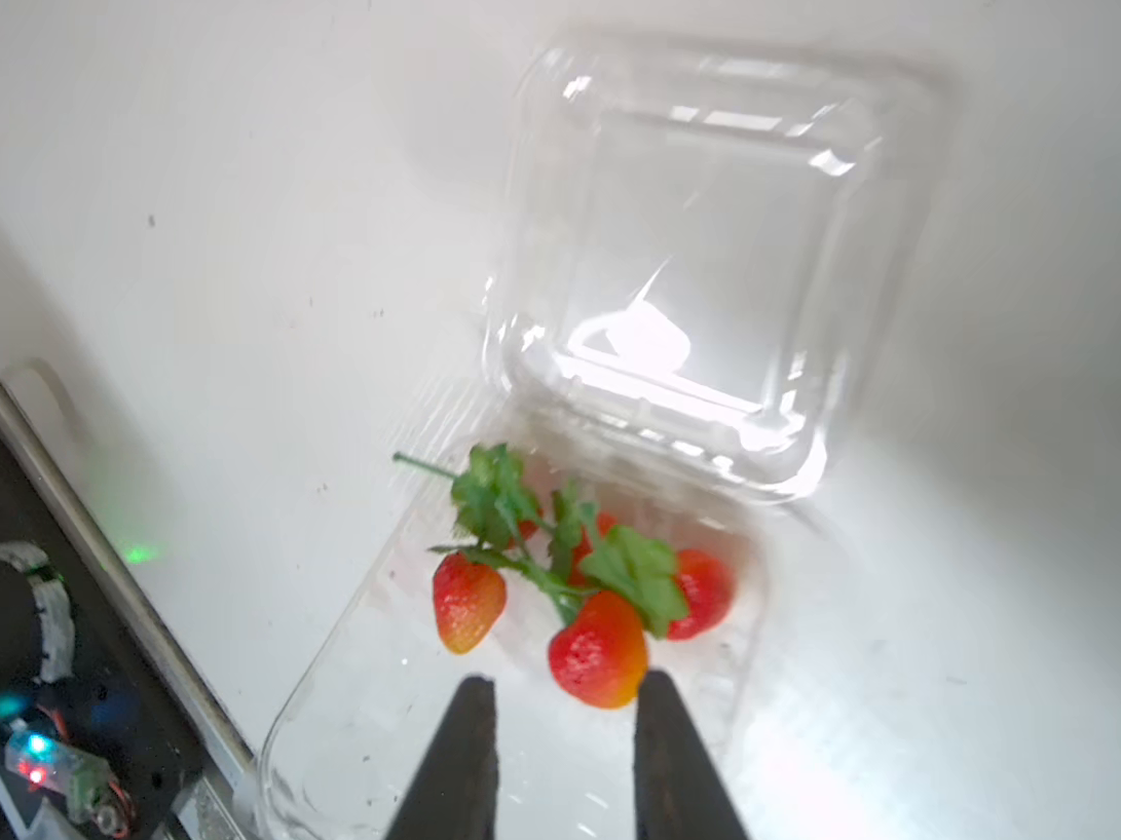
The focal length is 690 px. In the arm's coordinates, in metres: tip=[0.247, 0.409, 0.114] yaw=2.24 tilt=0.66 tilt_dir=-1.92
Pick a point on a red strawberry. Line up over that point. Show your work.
Red strawberry: pixel (600, 658)
Going straight down, the gripper lands at: (672, 574)
Offset right in the picture ≈ -0.016 m
Offset up in the picture ≈ -0.018 m
Picture right, in the arm's axes = (cos(yaw), sin(yaw)) = (cos(2.24), sin(2.24)) = (-0.620, 0.784)
Picture up, in the arm's axes = (-sin(yaw), cos(yaw)) = (-0.784, -0.620)
Move = offset right · picture right + offset up · picture up = -0.016 · (-0.620, 0.784) + (-0.018) · (-0.784, -0.620) = (0.024, -0.001) m
New position = tip + move = (0.247, 0.409) + (0.024, -0.001) = (0.271, 0.408) m
Distance to move = √(0.024² + (-0.001)²) = 0.024 m
Lined up to begin with (within 0.02 m)? 0.024 ≥ 0.02, so no
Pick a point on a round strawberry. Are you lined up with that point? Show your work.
Round strawberry: pixel (703, 577)
Going straight down, the gripper lands at: (672, 574)
Offset right in the picture ≈ 0.006 m
Offset up in the picture ≈ -0.002 m
Picture right, in the arm's axes = (cos(yaw), sin(yaw)) = (cos(2.24), sin(2.24)) = (-0.620, 0.784)
Picture up, in the arm's axes = (-sin(yaw), cos(yaw)) = (-0.784, -0.620)
Move = offset right · picture right + offset up · picture up = 0.006 · (-0.620, 0.784) + (-0.002) · (-0.784, -0.620) = (-0.002, 0.006) m
New position = tip + move = (0.247, 0.409) + (-0.002, 0.006) = (0.245, 0.415) m
Distance to move = √((-0.002)² + 0.006²) = 0.006 m
Lined up (within 0.02 m)? 0.006 < 0.02, so yes
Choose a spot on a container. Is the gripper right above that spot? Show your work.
Container: pixel (716, 188)
Going straight down, the gripper lands at: (672, 574)
Offset right in the picture ≈ 0.010 m
Offset up in the picture ≈ 0.095 m
Picture right, in the arm's axes = (cos(yaw), sin(yaw)) = (cos(2.24), sin(2.24)) = (-0.620, 0.784)
Picture up, in the arm's axes = (-sin(yaw), cos(yaw)) = (-0.784, -0.620)
Move = offset right · picture right + offset up · picture up = 0.010 · (-0.620, 0.784) + 0.095 · (-0.784, -0.620) = (-0.081, -0.051) m
New position = tip + move = (0.247, 0.409) + (-0.081, -0.051) = (0.166, 0.358) m
Distance to move = √((-0.081)² + (-0.051)²) = 0.096 m
Lined up (within 0.02 m)? 0.096 ≥ 0.02, so no
